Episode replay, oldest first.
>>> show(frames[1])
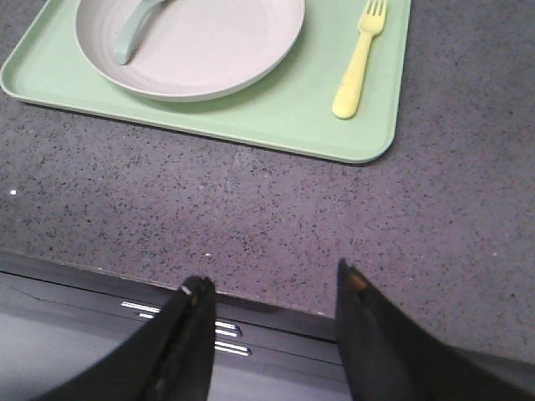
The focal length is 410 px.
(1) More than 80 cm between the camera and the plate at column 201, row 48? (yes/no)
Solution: No
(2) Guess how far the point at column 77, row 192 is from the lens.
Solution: ~34.9 cm
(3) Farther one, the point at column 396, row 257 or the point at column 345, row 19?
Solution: The point at column 345, row 19
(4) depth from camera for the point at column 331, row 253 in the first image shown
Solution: ~31.8 cm
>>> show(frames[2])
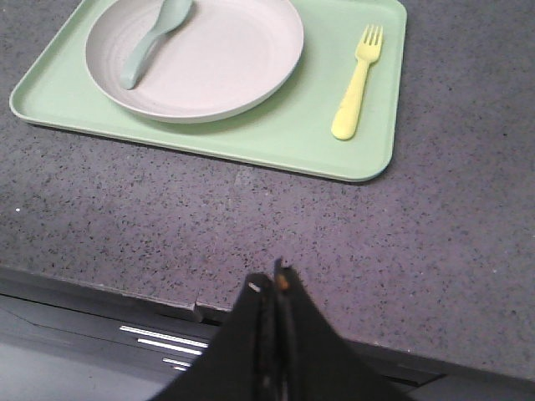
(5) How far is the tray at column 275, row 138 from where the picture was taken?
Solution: ~38.8 cm
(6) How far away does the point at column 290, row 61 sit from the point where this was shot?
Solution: ~43.0 cm
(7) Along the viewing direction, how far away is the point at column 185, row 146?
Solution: ~37.5 cm
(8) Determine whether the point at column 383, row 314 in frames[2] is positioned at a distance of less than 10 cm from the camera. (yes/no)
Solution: No
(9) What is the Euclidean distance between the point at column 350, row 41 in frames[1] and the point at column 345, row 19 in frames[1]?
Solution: ~3.1 cm
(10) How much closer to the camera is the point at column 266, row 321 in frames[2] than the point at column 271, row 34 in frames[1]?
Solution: 33.5 cm
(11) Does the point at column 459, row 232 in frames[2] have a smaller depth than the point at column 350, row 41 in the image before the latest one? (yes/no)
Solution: Yes
